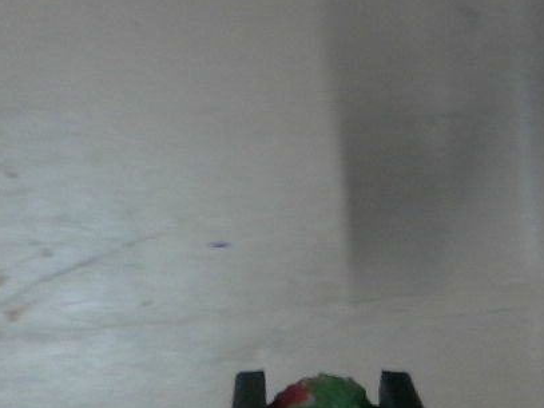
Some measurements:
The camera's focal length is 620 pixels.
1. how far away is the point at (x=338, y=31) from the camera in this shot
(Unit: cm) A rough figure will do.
The camera is 20 cm from the point at (x=338, y=31).
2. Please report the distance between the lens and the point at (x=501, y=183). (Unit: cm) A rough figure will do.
The depth is 22 cm.
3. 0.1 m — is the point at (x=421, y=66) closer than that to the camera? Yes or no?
no
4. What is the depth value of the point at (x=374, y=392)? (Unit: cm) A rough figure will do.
24 cm from the camera.
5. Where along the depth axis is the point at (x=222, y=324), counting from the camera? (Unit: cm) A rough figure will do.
About 23 cm from the camera.
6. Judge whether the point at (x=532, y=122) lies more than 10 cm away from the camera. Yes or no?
yes
